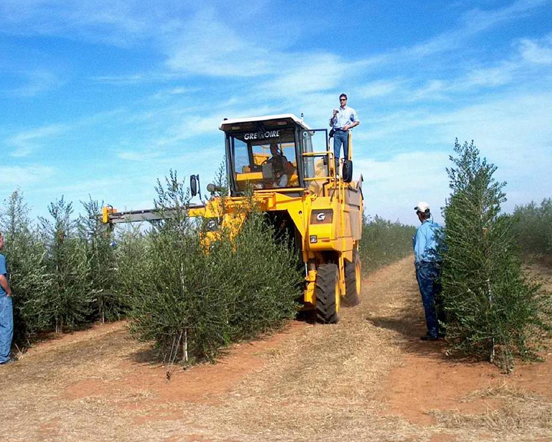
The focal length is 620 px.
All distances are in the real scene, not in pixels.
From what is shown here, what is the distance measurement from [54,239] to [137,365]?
4.49 metres

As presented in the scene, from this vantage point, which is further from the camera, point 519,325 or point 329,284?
point 329,284

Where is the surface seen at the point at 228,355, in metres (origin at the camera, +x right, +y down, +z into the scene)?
(-0.63, 1.80, 8.24)

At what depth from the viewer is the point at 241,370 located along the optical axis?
741 centimetres

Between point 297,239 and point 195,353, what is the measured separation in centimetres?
337

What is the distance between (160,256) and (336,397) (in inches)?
116

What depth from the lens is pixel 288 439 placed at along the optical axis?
4.84 m

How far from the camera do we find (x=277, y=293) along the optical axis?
9571mm

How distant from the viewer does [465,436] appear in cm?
466

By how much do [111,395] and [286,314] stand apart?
3.89 meters

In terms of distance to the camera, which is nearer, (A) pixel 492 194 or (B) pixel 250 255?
(A) pixel 492 194

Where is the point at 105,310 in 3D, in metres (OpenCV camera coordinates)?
(-3.59, 1.88, 12.90)

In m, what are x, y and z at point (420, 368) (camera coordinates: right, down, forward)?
(1.68, 1.71, 7.18)

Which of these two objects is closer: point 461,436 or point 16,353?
point 461,436

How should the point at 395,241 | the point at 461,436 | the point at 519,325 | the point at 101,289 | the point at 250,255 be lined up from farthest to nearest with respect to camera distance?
the point at 395,241, the point at 101,289, the point at 250,255, the point at 519,325, the point at 461,436

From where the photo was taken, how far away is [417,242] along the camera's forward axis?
8.61 m

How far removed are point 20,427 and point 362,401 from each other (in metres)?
3.12

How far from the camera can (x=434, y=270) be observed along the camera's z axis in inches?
332

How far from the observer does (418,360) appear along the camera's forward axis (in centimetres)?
753

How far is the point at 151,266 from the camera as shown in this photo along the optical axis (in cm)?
772

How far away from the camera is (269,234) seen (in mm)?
9842

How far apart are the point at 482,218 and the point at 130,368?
475 centimetres

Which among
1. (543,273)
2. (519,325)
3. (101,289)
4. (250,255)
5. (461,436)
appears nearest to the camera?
(461,436)
